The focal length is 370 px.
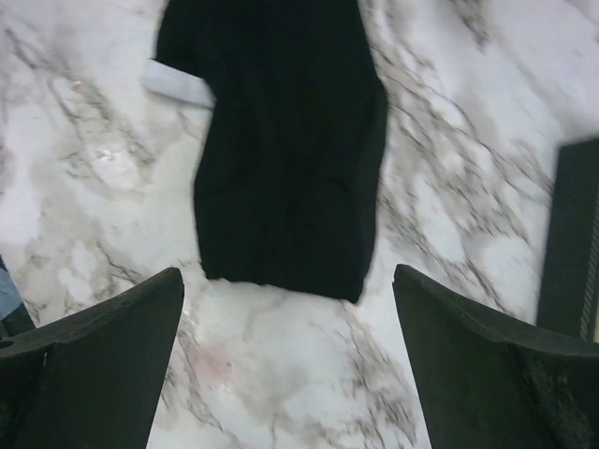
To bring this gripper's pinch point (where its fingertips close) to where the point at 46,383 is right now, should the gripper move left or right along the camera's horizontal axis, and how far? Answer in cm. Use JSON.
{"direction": "left", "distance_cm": 4.3}

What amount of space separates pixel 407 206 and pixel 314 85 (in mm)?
111

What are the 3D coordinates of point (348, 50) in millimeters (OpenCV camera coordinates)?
(33, -124, 258)

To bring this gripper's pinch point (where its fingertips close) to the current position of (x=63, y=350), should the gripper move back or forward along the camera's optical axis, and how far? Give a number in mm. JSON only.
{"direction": "back", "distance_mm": 74}

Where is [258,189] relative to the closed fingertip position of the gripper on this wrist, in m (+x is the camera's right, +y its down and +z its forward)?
(-0.024, -0.045, 0.105)

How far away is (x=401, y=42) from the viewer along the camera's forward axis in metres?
0.272

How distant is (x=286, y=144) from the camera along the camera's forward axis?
10.01 inches

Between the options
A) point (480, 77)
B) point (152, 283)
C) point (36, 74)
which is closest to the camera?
point (152, 283)

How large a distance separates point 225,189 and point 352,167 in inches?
3.54

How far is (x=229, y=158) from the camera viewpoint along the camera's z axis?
250 mm

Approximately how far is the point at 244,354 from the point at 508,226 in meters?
0.224

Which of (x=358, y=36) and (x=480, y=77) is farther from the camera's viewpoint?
(x=480, y=77)

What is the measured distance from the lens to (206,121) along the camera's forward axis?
0.256 metres

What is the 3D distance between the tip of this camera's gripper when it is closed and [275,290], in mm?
120

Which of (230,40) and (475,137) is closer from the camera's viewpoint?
(230,40)

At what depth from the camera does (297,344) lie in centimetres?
26.8

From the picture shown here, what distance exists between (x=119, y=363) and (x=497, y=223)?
278mm

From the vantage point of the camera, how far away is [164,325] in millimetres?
128

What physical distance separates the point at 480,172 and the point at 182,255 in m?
0.231

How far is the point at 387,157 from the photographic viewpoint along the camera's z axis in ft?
0.894

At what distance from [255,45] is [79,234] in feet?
0.581

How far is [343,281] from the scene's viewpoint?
245 mm

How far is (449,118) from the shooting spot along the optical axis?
0.912 ft

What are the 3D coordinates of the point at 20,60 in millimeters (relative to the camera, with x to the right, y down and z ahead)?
(-187, -110, 241)

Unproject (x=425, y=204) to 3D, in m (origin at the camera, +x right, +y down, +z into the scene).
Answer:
(0.093, -0.017, 0.277)

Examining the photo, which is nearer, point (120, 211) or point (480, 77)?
point (120, 211)

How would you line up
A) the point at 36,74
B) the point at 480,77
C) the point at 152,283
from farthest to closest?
the point at 480,77 → the point at 36,74 → the point at 152,283
